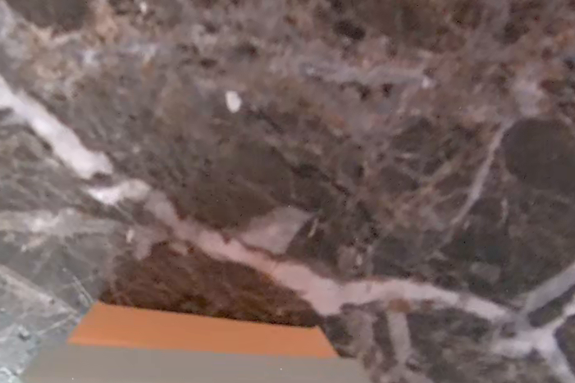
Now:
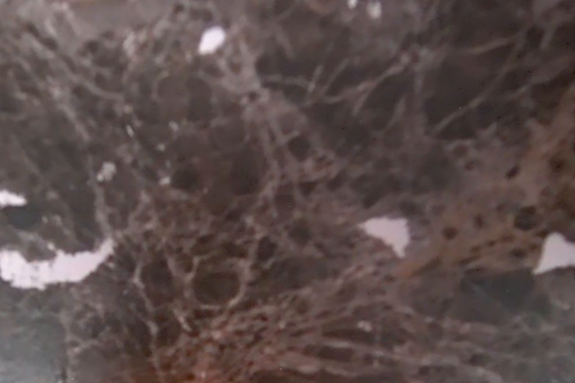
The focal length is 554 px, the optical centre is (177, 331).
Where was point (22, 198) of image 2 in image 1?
out of view
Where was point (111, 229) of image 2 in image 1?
out of view
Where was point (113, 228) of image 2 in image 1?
out of view
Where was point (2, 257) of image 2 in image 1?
out of view
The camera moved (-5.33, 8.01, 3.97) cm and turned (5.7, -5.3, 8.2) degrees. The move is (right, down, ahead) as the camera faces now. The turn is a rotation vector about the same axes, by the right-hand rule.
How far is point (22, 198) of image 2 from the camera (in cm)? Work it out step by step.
In image 1: out of view, so can't triangulate
Depth by eye ≈ 9.6 cm
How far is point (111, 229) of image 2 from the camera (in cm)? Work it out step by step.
In image 1: out of view, so can't triangulate
Depth by eye ≈ 9.6 cm
